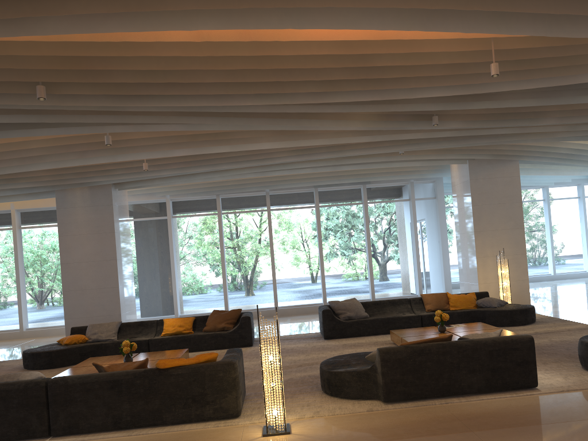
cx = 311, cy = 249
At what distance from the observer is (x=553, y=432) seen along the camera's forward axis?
13.8 ft

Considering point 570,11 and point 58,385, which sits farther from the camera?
point 58,385

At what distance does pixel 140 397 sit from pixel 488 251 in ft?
30.7

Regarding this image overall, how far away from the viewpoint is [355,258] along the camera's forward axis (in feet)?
48.0

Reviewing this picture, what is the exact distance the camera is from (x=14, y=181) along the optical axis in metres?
10.5

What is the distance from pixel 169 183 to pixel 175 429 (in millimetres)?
7771

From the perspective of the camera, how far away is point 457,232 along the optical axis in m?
13.2

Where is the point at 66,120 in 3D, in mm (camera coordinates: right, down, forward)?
(-3038, -1609, 6321)

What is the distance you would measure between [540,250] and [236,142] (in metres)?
14.4

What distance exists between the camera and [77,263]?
37.7ft

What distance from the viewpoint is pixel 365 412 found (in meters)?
5.11

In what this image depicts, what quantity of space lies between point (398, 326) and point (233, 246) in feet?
20.7

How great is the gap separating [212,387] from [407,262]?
408 inches

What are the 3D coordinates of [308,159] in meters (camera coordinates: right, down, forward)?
(-0.07, -1.79, 10.07)

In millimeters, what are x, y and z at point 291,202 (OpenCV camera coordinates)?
(-561, -1355, 14528)

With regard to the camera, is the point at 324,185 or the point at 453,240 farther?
the point at 453,240

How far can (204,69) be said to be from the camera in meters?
5.78

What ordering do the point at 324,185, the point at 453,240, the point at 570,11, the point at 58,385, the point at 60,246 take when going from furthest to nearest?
the point at 453,240 → the point at 324,185 → the point at 60,246 → the point at 58,385 → the point at 570,11

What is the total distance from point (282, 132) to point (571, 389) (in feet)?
18.7

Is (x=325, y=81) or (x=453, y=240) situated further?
(x=453, y=240)

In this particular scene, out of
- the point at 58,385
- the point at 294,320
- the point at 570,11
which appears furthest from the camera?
the point at 294,320

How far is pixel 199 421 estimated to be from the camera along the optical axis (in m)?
5.18

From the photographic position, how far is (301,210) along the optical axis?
1455 centimetres
